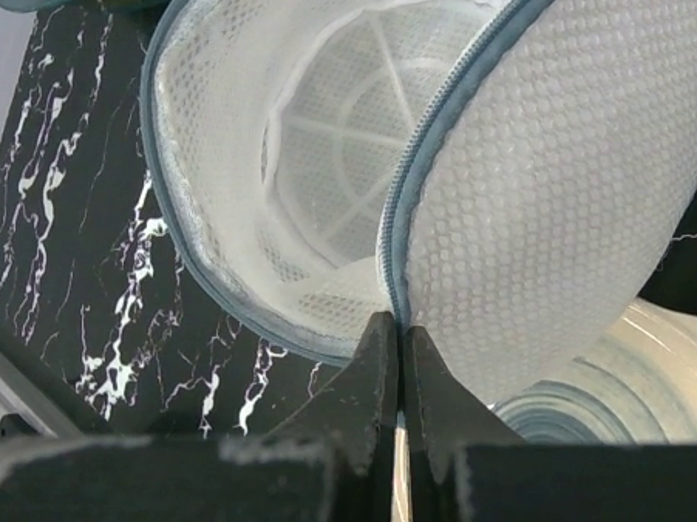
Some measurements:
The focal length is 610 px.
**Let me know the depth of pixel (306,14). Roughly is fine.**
Estimated at 0.21 m.

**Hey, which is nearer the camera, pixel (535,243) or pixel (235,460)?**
Pixel (235,460), I think.

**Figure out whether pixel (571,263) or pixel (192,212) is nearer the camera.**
Pixel (571,263), by the look of it.

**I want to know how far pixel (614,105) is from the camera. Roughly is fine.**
About 0.14 m from the camera.

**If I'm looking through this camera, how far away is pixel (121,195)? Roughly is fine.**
0.48 m, roughly.

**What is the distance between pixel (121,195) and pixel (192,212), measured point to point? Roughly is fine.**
It comes to 0.30 m.

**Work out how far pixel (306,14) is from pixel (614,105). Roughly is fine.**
~0.11 m

